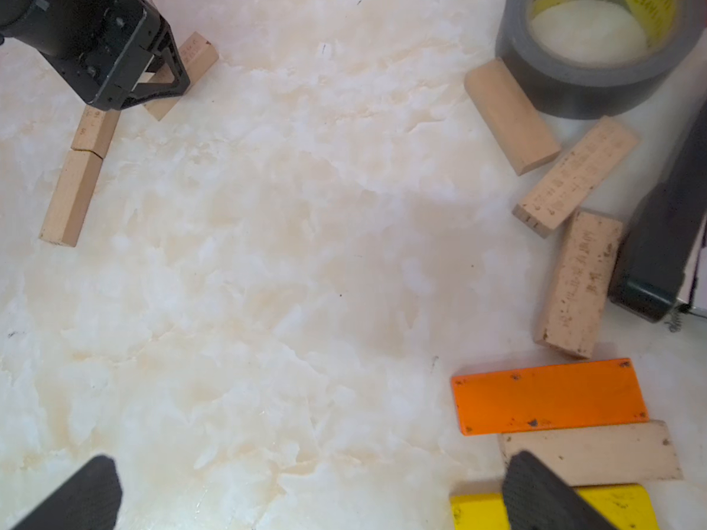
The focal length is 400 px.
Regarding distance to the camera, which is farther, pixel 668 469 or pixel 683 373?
pixel 683 373

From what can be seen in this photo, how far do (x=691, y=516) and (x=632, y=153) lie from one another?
18.6cm

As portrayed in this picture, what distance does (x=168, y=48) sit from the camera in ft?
0.802

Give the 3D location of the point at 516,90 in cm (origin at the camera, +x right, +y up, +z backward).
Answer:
(10.5, 10.8, -27.4)

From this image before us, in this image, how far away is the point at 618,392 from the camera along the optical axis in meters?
0.224

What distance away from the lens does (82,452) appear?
259mm

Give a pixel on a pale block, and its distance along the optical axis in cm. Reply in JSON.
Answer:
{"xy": [602, 451], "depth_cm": 21.7}

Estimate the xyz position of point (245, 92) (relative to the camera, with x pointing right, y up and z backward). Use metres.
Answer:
(-0.091, 0.134, -0.317)

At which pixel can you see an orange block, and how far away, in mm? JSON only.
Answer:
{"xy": [549, 395], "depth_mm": 226}

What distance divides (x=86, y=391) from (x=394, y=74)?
1.039ft

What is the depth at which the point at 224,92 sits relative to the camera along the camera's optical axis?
0.320 meters

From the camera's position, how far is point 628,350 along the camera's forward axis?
241mm

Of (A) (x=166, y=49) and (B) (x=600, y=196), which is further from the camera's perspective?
(B) (x=600, y=196)

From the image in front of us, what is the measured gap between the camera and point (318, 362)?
257 millimetres

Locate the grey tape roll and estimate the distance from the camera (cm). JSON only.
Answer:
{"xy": [594, 87], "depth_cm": 25.0}

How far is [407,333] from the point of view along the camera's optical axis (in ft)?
0.838

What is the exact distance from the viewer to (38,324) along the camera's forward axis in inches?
11.30

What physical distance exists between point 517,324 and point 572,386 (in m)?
0.040

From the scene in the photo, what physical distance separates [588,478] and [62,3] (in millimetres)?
347
